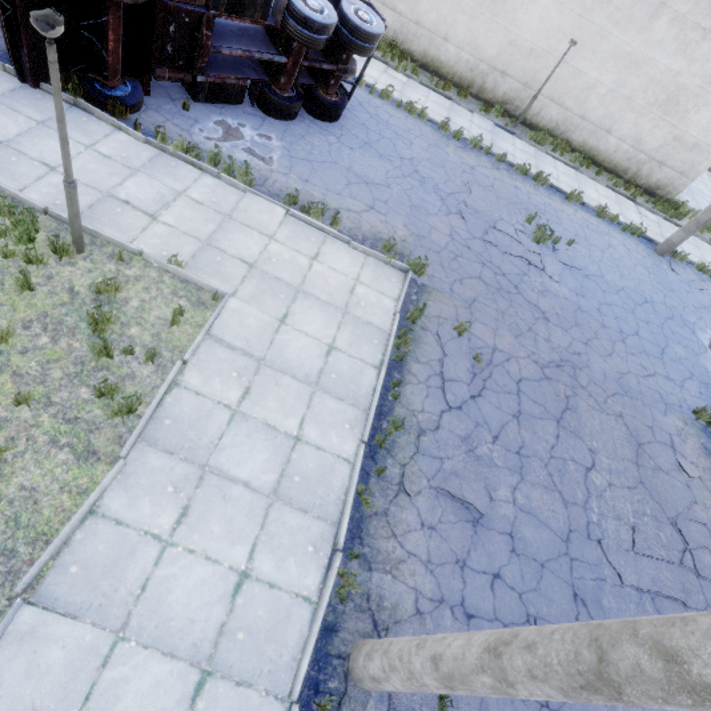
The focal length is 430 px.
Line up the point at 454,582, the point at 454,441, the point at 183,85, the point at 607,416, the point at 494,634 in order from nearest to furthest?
the point at 494,634
the point at 454,582
the point at 454,441
the point at 607,416
the point at 183,85

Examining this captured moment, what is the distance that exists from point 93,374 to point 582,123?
21.5 meters

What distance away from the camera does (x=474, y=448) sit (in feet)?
25.6

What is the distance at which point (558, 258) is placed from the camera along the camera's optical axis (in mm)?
13304

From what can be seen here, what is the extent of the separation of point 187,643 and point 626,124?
23.3 m

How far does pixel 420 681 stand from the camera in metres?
3.83

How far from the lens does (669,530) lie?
856 centimetres

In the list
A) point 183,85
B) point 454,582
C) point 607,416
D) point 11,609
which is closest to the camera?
point 11,609

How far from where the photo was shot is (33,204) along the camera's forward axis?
681 cm

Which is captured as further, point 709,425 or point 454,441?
point 709,425

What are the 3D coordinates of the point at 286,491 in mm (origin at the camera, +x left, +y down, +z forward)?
(982, 1928, 5948)

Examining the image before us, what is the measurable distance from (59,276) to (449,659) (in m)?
7.16

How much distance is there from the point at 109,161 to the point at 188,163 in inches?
61.7

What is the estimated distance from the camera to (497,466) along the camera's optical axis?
25.4ft

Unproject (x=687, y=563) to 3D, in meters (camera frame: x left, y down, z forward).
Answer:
(-6.06, 3.83, 8.20)

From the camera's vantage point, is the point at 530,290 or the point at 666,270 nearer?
the point at 530,290

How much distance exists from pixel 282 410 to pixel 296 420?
26 cm

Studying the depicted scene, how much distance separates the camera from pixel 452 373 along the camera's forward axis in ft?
28.2

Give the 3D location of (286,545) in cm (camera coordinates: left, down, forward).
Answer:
(92, 250, 555)

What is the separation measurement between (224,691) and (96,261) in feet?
20.9

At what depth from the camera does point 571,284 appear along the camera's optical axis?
1278 centimetres

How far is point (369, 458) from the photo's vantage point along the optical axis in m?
6.79

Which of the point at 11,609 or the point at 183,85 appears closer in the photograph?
the point at 11,609
